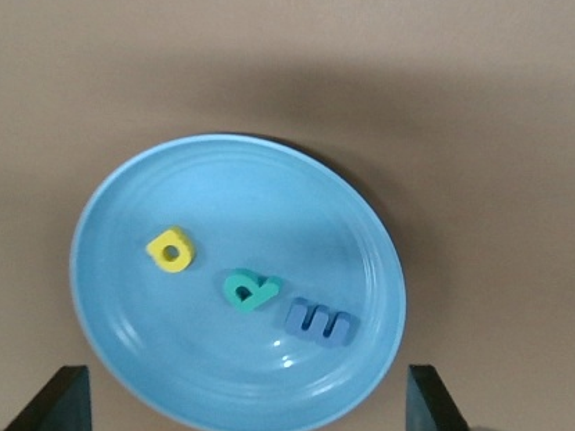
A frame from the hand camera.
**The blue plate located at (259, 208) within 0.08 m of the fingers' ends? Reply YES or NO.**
NO

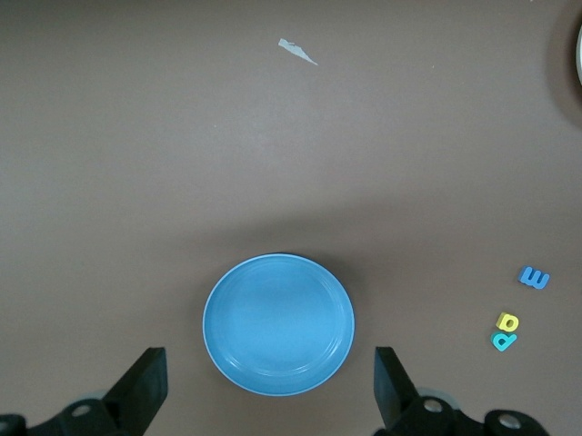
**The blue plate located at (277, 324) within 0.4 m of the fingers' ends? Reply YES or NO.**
YES

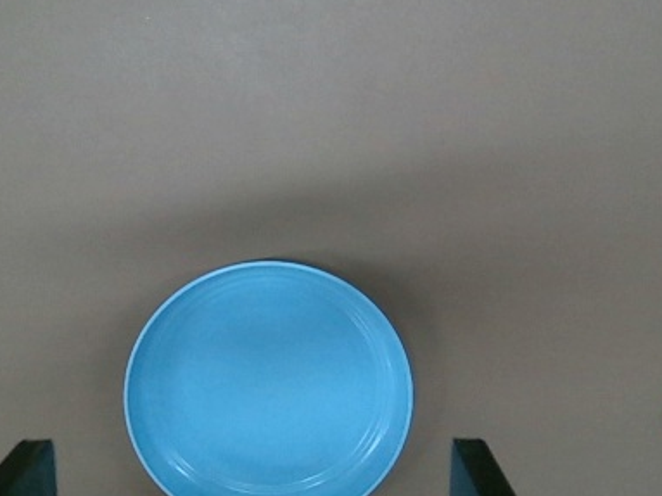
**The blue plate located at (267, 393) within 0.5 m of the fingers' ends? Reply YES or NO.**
YES

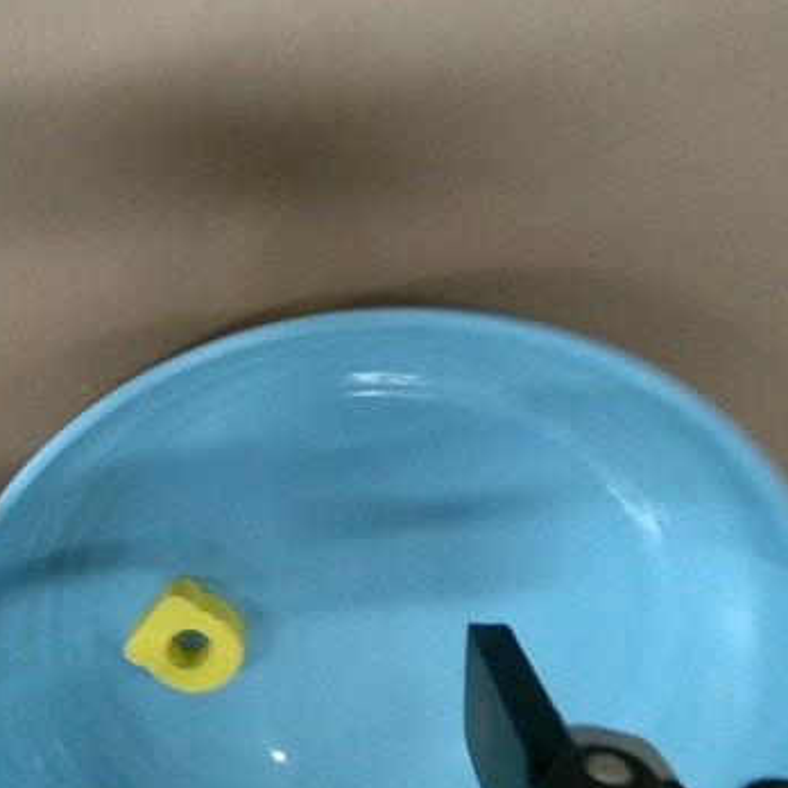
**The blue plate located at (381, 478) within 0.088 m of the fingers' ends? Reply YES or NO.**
YES

